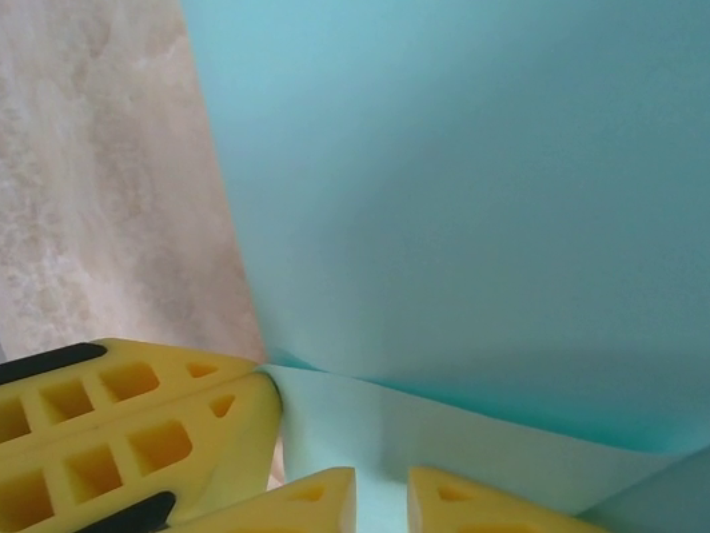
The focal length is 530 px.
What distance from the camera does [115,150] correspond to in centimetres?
16.1

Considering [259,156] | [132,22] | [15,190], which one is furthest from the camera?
[15,190]

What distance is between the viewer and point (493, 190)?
0.069m

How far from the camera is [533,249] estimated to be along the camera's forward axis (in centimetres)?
6.7

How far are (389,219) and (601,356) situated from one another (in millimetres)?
38

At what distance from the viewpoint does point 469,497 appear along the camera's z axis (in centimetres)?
7.5

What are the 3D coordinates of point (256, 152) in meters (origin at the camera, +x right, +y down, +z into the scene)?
(-0.019, -0.022, 0.107)

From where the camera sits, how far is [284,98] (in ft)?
0.314

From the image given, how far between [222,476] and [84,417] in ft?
0.090

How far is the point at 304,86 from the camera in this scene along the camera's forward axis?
0.299ft

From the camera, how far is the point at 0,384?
0.324 feet

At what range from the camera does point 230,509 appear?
0.237 feet

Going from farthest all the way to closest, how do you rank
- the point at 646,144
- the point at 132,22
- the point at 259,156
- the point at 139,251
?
the point at 139,251 → the point at 132,22 → the point at 259,156 → the point at 646,144

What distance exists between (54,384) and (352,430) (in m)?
0.057

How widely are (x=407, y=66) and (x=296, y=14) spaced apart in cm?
2.5

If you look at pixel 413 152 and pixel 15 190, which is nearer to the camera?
pixel 413 152

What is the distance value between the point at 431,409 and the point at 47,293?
27.5 cm

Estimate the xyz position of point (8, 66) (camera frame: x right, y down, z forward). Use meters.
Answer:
(-0.138, -0.080, 0.219)

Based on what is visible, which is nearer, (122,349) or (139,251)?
(122,349)

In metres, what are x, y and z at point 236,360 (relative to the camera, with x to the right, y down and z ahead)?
(-0.026, 0.021, 0.117)

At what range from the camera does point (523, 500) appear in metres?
0.073

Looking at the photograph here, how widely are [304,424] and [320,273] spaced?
3.4 cm

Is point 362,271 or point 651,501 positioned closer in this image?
point 651,501
